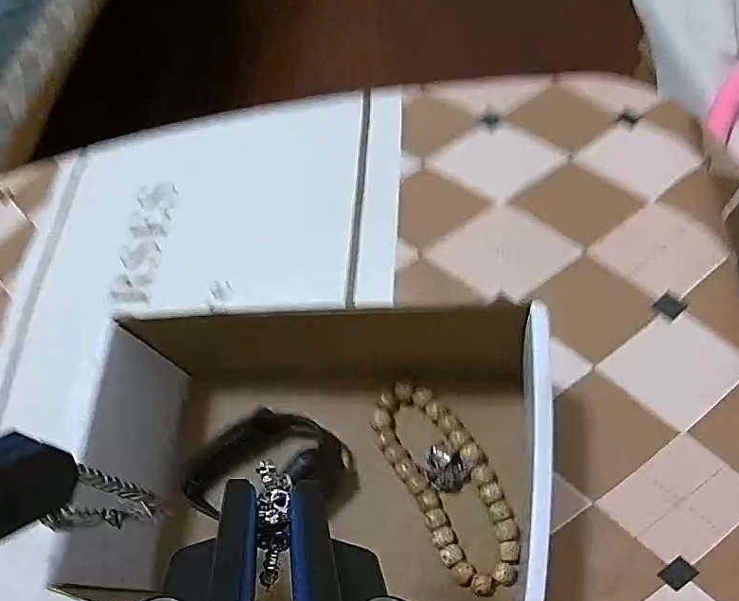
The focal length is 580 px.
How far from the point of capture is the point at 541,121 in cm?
32.0

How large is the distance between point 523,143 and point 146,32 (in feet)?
4.339

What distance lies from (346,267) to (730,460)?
213 millimetres

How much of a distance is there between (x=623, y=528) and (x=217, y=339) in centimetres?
19.4

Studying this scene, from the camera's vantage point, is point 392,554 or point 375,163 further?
point 375,163

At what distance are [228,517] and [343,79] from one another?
1042mm

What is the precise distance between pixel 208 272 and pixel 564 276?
194 millimetres

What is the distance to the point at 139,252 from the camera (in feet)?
1.135

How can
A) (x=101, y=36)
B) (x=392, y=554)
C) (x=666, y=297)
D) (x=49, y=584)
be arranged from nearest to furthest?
(x=49, y=584)
(x=392, y=554)
(x=666, y=297)
(x=101, y=36)

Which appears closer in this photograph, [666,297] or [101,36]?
[666,297]

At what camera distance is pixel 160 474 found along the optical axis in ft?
0.858

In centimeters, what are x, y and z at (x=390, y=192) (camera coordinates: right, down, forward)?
(1.2, -6.0, 32.1)

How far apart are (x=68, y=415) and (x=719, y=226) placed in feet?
1.239

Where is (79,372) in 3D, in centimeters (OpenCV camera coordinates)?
(-17.2, 4.2, 31.5)

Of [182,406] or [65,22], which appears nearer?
[182,406]

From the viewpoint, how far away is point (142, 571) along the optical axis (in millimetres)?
238

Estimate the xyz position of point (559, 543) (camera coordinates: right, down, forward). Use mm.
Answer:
(83, 98, 220)

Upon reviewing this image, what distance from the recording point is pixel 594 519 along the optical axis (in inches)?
8.69

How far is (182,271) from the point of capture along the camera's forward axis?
33.0cm

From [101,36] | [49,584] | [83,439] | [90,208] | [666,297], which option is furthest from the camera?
[101,36]

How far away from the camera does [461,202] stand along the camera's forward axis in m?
0.307

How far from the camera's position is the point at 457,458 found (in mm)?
239

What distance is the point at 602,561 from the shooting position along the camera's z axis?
21.1cm
